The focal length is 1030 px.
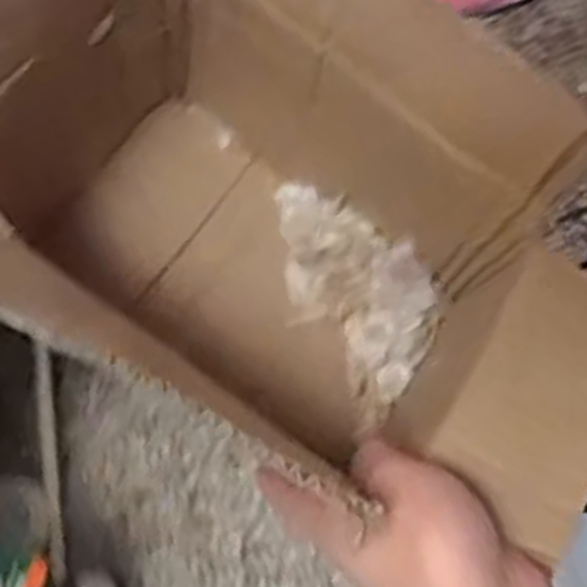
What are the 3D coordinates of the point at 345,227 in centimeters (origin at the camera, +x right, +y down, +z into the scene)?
(2.7, -3.4, 53.5)

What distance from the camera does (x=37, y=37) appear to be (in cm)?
41.0

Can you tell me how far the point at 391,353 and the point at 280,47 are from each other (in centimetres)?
17.4

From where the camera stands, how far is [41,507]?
1331mm

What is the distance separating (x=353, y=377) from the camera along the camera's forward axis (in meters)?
0.532

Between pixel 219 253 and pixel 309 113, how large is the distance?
10.8cm

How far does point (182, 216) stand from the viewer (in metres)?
0.557

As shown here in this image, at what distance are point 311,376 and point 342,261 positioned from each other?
60 millimetres

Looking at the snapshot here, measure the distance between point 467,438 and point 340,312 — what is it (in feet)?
0.522

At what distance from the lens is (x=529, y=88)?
368 mm

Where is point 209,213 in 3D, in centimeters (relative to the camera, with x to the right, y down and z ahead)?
(-4.4, -4.3, 55.8)

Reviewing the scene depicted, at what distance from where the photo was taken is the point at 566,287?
0.409 metres

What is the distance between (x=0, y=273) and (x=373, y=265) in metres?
0.227

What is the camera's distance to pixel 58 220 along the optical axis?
0.542 m

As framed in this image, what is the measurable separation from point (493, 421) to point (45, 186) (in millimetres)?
257

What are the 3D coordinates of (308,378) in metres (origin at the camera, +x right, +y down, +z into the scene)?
(0.008, 0.042, 0.534)

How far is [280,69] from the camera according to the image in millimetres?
467

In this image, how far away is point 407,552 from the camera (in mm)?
340
